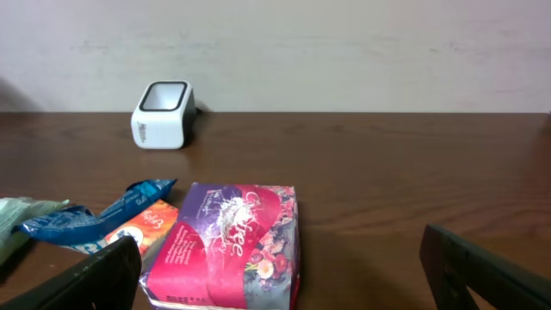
<question>For someone facing the camera, would it be right to tell them the blue wrapper is on their left compared to the red-and-purple snack packet at pixel (225,266)?</question>
<answer>No</answer>
<question>Suppose a hand presses on the camera-view left side of the blue wrapper and shoves it sideways; will the blue wrapper go away from the gripper or toward the gripper?</question>
<answer>Toward the gripper</answer>
